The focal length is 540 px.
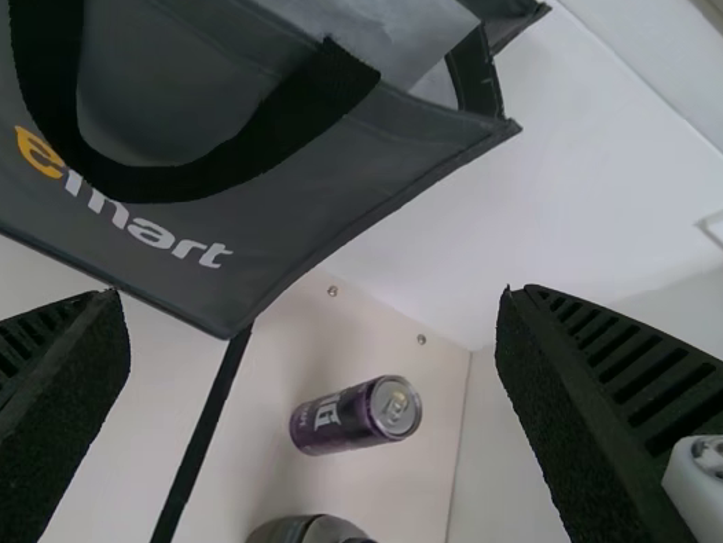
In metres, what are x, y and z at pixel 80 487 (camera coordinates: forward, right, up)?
(0.444, -0.235, -0.180)

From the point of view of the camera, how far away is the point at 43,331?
9.3 centimetres

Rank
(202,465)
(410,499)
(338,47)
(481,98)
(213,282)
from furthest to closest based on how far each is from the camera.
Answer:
(410,499), (202,465), (213,282), (481,98), (338,47)

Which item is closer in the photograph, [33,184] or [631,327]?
[631,327]

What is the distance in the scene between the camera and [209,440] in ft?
1.695

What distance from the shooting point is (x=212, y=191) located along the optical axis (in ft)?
0.873

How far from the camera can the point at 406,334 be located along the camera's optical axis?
0.701 m

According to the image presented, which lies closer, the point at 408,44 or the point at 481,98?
the point at 481,98

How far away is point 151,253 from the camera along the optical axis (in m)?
0.391

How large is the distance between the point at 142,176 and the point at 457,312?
0.476 metres

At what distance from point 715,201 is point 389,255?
1.021 ft

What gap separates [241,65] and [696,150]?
0.358 m

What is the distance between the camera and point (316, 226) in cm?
33.5

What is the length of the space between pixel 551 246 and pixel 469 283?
114 mm

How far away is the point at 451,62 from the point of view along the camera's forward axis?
0.930 ft

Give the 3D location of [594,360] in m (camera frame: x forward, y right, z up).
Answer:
(0.089, 0.038, -0.015)

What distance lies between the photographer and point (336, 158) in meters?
0.263
